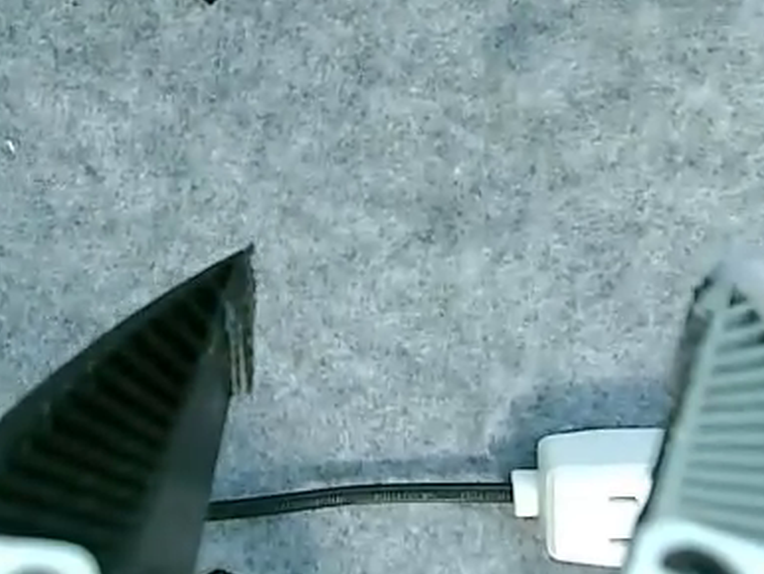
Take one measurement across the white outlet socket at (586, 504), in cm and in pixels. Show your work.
Real size ~ 3.4 cm
Edges: (586, 430), (586, 565)
Size in pixels = 565 - 430 = 135 px
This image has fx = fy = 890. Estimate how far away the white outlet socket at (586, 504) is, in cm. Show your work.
Depth = focal length * real size / size in pixels = 890 * 3.4 / 135 = 22.4 cm
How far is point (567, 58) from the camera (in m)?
0.236
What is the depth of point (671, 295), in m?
0.236
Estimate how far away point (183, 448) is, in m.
0.102
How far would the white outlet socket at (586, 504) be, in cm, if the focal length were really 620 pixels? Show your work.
Depth = focal length * real size / size in pixels = 620 * 3.4 / 135 = 15.6 cm
